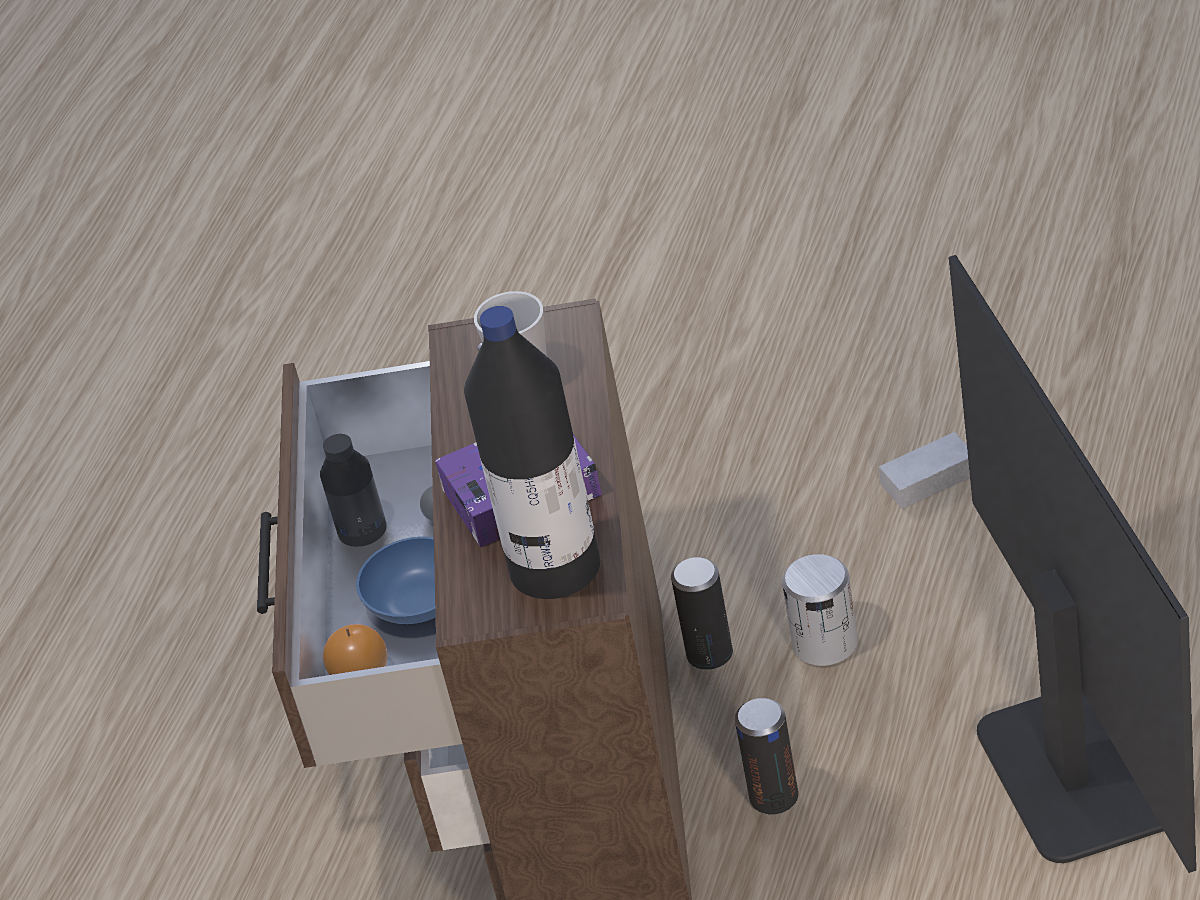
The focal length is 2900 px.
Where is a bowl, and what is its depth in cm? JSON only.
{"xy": [400, 581], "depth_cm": 299.2}
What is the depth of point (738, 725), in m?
3.019
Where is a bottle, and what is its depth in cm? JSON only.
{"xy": [530, 462], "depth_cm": 261.8}
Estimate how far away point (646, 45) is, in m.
4.203
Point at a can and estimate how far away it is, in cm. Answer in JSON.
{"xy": [820, 609], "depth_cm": 317.8}
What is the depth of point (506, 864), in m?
2.920
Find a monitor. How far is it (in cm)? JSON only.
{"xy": [1080, 621], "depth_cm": 287.6}
